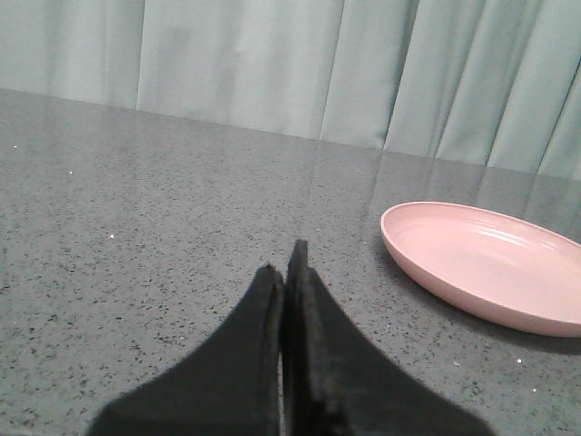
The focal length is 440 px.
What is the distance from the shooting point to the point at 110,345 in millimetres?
232

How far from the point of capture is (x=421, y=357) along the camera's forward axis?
26.2 centimetres

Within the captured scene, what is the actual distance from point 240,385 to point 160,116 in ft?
2.428

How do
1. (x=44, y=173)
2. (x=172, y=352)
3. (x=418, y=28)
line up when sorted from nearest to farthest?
(x=172, y=352)
(x=44, y=173)
(x=418, y=28)

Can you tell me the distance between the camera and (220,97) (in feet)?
2.490

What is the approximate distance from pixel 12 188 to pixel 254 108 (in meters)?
0.439

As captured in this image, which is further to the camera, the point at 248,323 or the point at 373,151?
the point at 373,151

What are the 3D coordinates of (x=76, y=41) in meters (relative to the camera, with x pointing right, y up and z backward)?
(-0.346, 0.252, -0.723)

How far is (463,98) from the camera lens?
760 millimetres

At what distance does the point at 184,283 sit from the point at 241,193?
0.614 feet

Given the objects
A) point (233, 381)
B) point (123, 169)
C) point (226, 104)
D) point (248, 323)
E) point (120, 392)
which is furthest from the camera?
point (226, 104)

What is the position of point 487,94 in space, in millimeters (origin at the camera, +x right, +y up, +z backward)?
(333, 175, -764)

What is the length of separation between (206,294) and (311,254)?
0.340 feet

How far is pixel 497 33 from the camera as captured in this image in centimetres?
72.3

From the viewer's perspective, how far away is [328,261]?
35.4cm

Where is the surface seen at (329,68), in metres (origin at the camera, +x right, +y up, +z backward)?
(0.064, 0.213, -0.737)

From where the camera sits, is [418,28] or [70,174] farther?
[418,28]

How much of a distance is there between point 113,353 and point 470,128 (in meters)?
0.717

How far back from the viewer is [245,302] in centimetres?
9.3

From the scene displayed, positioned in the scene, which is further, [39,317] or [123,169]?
[123,169]

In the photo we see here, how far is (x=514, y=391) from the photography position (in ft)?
0.812

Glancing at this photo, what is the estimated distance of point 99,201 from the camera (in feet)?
1.297

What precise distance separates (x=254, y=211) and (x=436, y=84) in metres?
0.467
